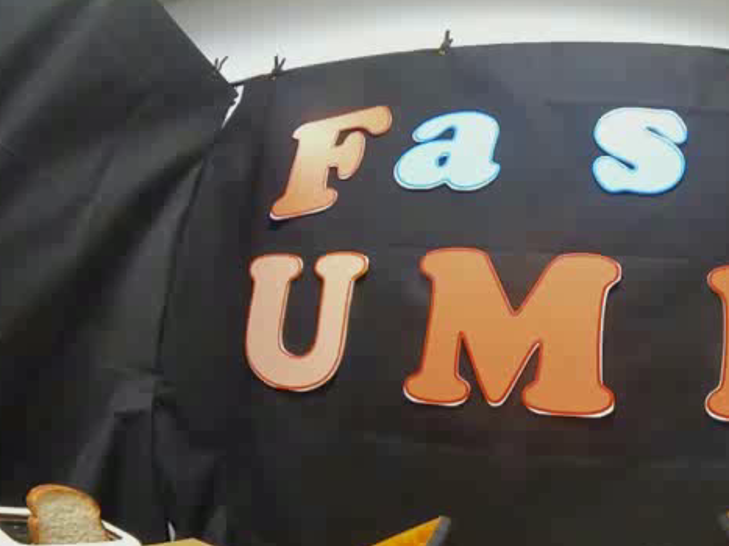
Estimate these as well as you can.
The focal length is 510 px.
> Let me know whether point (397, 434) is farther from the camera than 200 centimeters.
no
